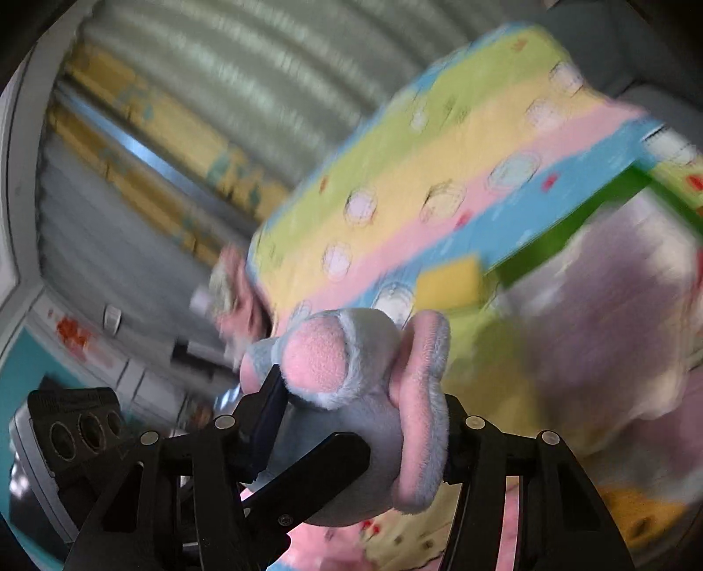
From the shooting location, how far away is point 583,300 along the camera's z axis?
18.0 cm

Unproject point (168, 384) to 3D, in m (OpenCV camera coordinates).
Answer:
(-1.671, 0.775, 2.009)

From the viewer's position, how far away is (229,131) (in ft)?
2.637

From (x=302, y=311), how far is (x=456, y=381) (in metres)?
0.482

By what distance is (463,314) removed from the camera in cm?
30.6

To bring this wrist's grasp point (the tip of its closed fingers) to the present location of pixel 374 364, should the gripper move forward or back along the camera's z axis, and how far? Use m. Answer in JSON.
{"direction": "back", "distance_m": 0.030}

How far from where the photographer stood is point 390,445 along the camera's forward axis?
0.090m

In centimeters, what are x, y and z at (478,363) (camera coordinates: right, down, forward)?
(13.3, 6.5, 25.4)

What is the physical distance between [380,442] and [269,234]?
2.330 ft

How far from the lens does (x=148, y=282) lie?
1306 millimetres

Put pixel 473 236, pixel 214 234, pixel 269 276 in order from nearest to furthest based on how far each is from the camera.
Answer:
pixel 473 236
pixel 269 276
pixel 214 234

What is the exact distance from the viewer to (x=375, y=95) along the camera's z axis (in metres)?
0.726

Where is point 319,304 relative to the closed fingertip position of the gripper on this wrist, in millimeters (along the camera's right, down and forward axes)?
(-73, -29, 512)

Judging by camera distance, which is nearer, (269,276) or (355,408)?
(355,408)

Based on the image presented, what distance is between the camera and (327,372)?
96 mm

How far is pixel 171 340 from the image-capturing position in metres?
1.602

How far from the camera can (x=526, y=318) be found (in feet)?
0.746

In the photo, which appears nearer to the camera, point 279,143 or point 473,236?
point 473,236

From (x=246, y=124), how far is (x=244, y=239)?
49.8 cm

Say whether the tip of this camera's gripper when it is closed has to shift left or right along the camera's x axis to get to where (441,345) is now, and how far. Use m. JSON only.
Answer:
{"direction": "right", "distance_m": 0.037}

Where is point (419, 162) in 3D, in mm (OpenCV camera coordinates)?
(143, -280, 487)

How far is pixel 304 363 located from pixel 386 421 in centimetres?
3.8

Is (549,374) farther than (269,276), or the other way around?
(269,276)

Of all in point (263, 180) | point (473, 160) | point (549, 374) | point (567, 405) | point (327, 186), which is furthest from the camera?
point (263, 180)

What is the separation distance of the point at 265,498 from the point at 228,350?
2.719 ft

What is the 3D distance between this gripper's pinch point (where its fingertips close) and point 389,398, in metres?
0.031

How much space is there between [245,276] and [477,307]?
679mm
